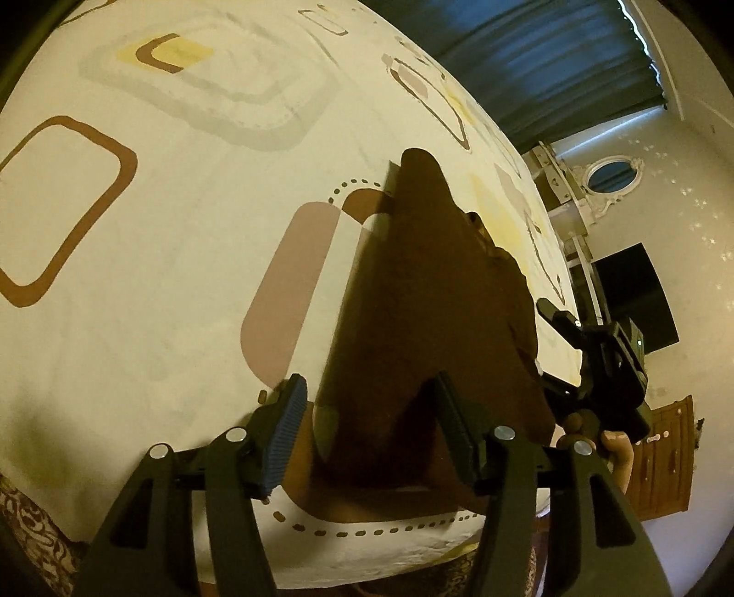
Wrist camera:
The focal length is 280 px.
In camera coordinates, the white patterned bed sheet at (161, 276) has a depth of 0.092 metres.
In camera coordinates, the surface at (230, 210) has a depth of 0.123 metres.
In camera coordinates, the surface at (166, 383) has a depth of 0.083 metres.
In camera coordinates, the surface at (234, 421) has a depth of 0.096 metres.
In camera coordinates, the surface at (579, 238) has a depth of 1.789 metres.
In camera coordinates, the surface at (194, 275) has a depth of 0.103 metres.
